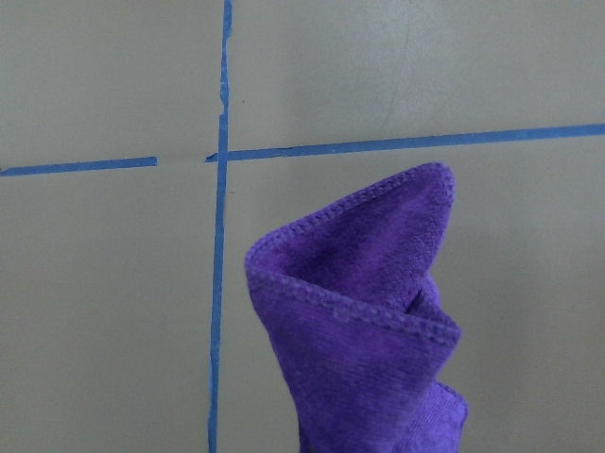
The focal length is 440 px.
1. For this image, determine the depth of the surface at (327, 319). I need it in metres.
About 0.111 m
2. i need the depth for the surface at (25, 430)
I need it in metres.
About 0.430 m
3. How far is the surface at (79, 405) to the surface at (25, 430) in metres?
About 0.065 m
4. How far away from the viewer does the surface at (383, 111) sit in metres?
About 0.413 m
5. Estimate the distance that separates the surface at (233, 412) and the surface at (383, 111). I need it in metres.
About 0.310 m
6. distance the surface at (327, 319) and the surface at (285, 44)
I need it in metres.
About 0.391 m
